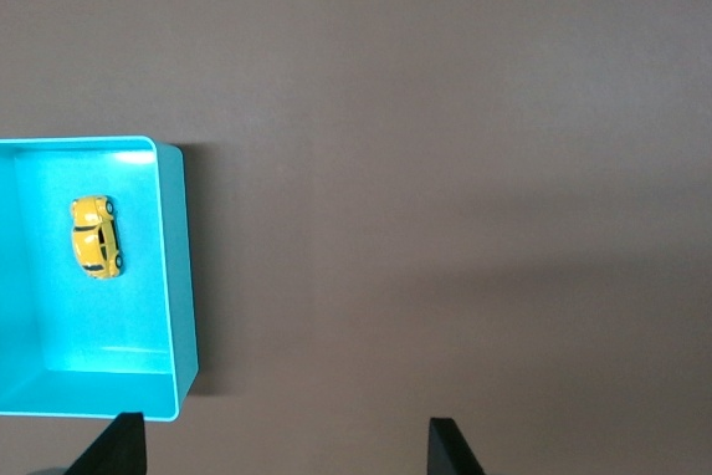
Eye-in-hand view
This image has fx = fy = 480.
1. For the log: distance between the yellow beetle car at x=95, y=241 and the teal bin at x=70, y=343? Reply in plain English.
It comes to 17.0 centimeters.
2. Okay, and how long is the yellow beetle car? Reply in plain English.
Approximately 10.0 centimeters.
